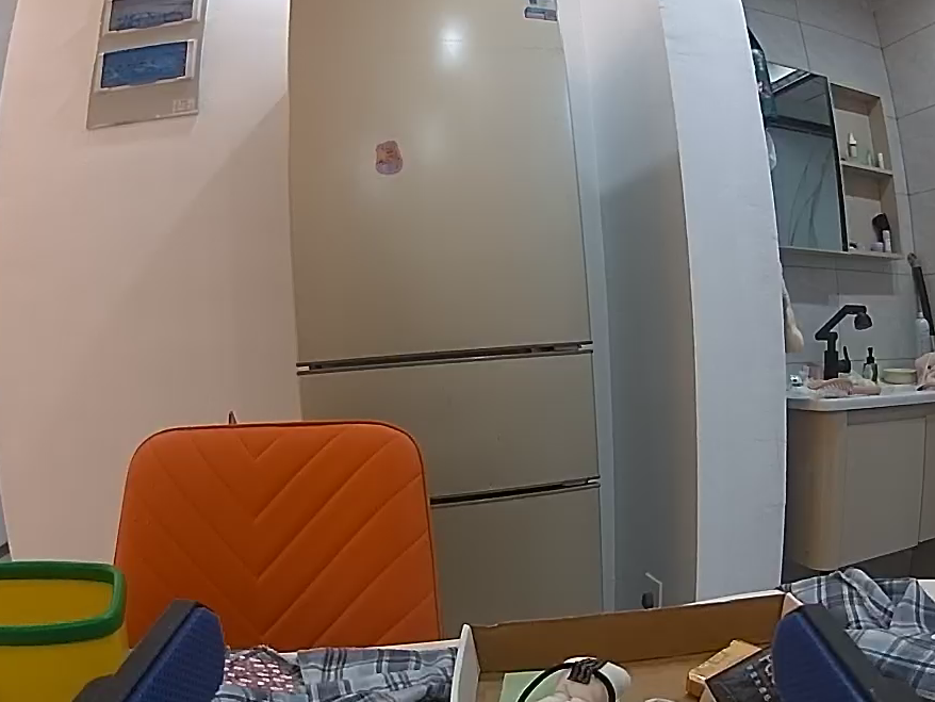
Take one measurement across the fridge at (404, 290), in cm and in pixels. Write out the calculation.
Real span ≈ 50.6 cm
Edge pixels: (295, 297), (585, 281)
Apparent span = √((585 − 295)² + (297 − 281)²) = 290 px
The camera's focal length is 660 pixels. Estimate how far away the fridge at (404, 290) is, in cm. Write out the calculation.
Distance from the camera = focal length × real span / apparent span = 660 × 50.6 / 290 = 115.2 cm
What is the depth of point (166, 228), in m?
1.44
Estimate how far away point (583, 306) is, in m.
1.15
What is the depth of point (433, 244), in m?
1.08
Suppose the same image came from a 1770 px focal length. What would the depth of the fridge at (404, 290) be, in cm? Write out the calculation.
Distance from the camera = focal length × real span / apparent span = 1770 × 50.6 / 290 = 308.8 cm
